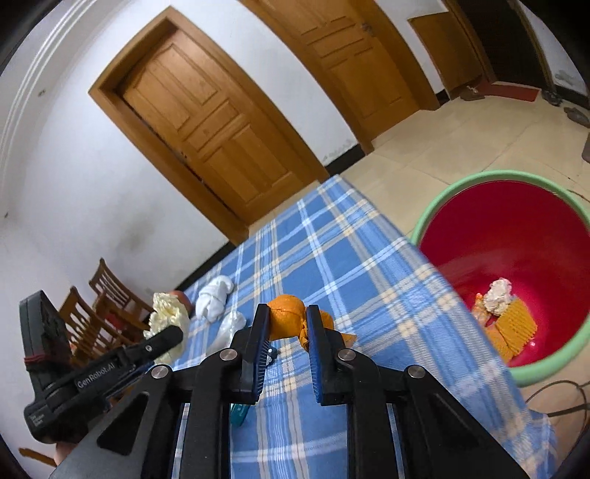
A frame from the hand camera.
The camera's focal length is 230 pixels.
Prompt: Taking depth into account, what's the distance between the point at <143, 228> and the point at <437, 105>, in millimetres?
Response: ~2885 millimetres.

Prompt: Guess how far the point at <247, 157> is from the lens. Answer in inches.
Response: ~70.5 inches.

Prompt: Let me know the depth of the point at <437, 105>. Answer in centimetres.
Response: ~142.9 centimetres.

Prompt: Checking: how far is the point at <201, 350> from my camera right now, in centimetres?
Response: ~30.9 centimetres.

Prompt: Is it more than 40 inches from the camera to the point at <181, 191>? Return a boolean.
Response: True

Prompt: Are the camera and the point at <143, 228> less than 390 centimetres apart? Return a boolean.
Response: True

